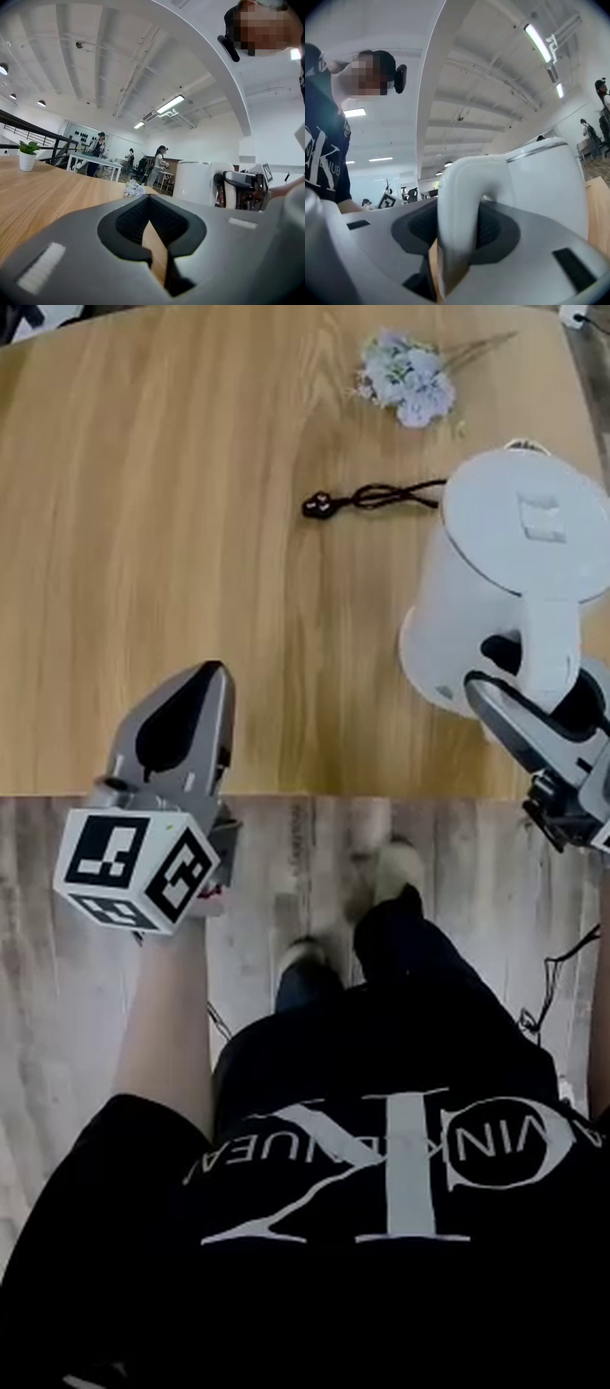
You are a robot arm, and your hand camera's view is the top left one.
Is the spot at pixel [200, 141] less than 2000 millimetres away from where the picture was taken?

No.

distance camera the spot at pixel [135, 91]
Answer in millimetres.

The camera is 3265 millimetres from the spot at pixel [135, 91].

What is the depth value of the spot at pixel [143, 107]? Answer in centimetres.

423.7 centimetres, roughly.

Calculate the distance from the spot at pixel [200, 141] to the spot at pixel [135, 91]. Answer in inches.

They're about 130.3 inches apart.

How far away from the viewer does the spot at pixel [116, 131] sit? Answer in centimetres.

Somewhere near 574.8 centimetres.

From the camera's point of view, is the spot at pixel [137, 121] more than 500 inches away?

No.

